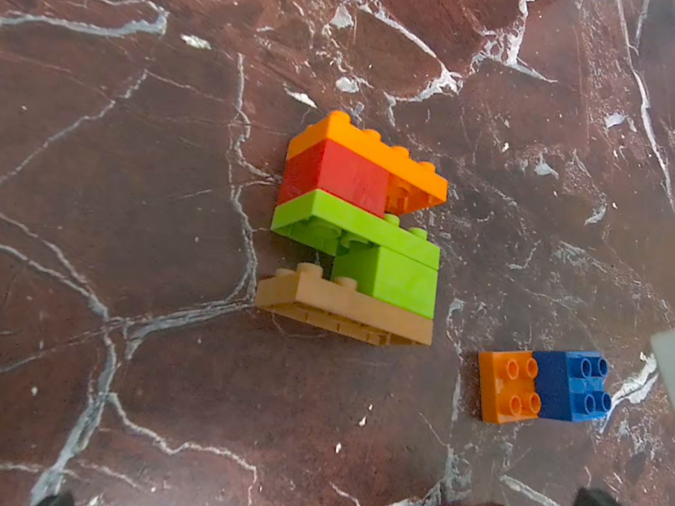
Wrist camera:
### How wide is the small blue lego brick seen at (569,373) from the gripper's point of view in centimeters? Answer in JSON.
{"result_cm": 4}

